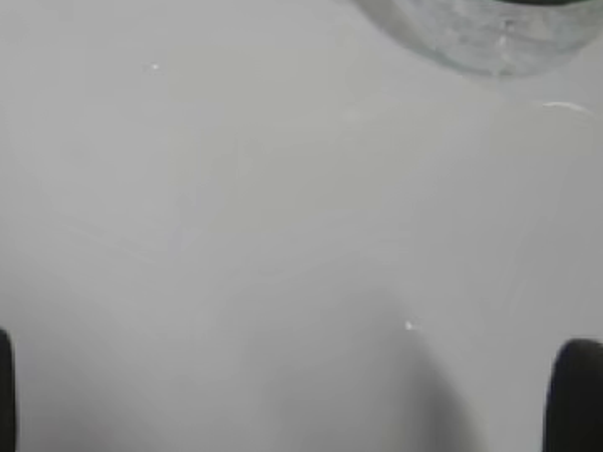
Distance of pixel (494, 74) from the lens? 18.0cm
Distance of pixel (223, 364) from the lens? 15.8cm
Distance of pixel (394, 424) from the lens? 15.5cm
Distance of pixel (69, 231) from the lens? 16.7cm
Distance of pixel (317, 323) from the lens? 16.3cm
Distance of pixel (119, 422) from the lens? 14.9cm
